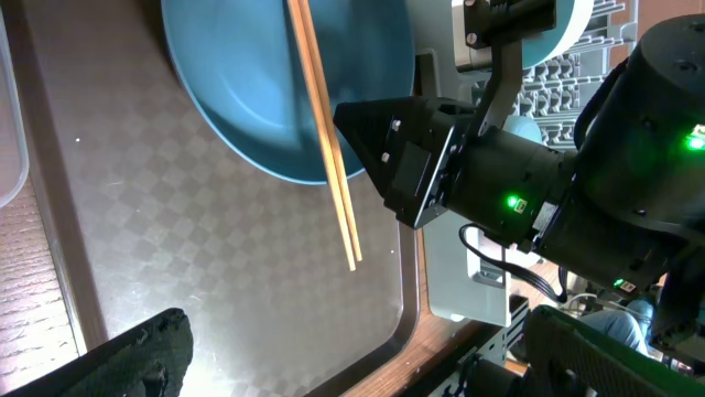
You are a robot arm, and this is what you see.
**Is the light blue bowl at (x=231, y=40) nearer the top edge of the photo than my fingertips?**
Yes.

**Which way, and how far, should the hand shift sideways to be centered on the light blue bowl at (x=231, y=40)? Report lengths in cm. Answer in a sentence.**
The left-right offset of the light blue bowl at (x=231, y=40) with respect to the end effector is 8.7cm to the left.

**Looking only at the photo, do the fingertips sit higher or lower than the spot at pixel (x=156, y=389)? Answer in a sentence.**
The fingertips are higher in the photo.

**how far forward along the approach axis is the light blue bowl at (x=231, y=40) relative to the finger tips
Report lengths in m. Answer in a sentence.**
In the gripper's forward direction, the gap from the tips to the light blue bowl at (x=231, y=40) measures 0.205m.

